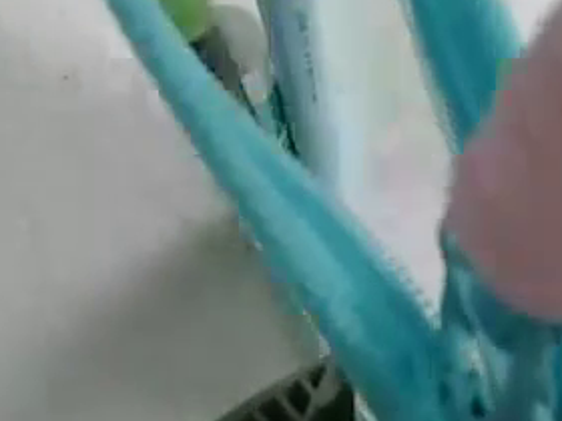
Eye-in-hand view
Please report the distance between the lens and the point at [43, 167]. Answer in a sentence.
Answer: The point at [43, 167] sits 0.287 m from the camera.
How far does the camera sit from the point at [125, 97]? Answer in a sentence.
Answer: The photo places the point at [125, 97] at a depth of 0.290 m.
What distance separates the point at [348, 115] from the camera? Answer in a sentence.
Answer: The estimated depth of the point at [348, 115] from the camera is 0.294 m.
